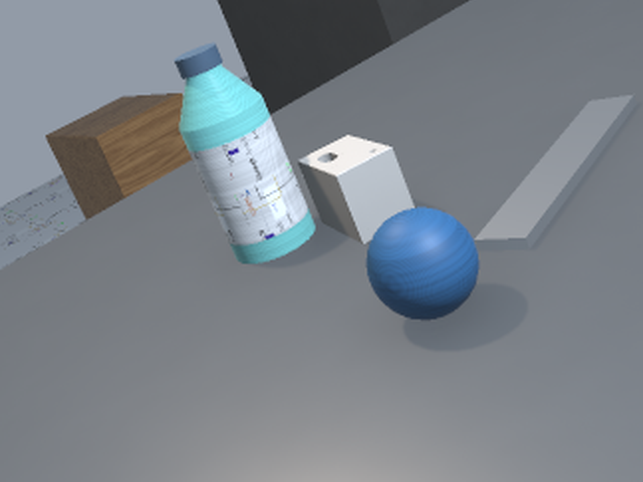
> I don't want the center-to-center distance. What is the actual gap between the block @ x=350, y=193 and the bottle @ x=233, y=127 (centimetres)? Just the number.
0.5
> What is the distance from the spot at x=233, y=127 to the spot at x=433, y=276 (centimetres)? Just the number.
20.5
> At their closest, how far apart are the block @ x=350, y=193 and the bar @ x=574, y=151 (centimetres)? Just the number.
6.9
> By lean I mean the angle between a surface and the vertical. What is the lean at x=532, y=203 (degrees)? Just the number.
90
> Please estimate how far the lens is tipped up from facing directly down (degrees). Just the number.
68
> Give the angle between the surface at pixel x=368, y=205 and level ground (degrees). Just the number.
90
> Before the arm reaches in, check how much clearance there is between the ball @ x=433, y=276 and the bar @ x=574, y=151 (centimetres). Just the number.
3.5
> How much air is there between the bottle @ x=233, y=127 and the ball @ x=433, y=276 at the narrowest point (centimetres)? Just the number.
14.0
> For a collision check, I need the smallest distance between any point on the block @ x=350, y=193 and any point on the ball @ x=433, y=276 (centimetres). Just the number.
9.3
